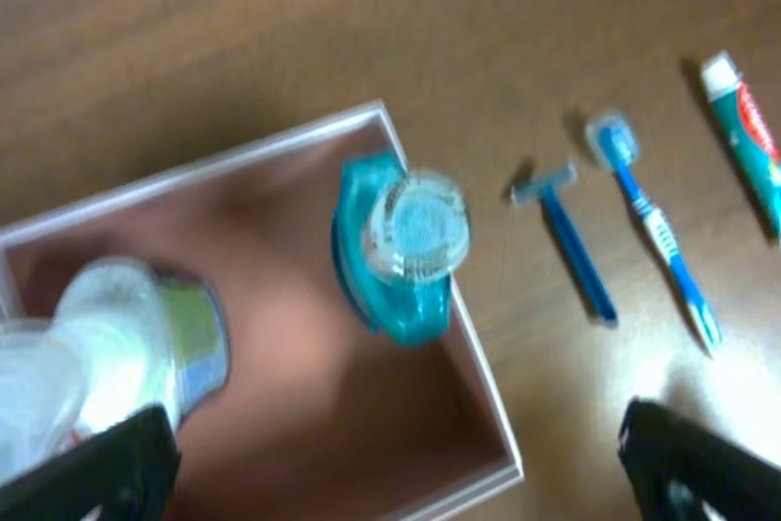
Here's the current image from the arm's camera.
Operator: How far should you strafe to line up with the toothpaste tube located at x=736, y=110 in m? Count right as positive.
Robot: 0.240
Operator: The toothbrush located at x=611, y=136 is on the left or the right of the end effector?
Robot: right
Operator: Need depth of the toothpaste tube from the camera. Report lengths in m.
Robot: 0.338
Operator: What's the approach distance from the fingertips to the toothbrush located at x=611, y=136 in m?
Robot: 0.256
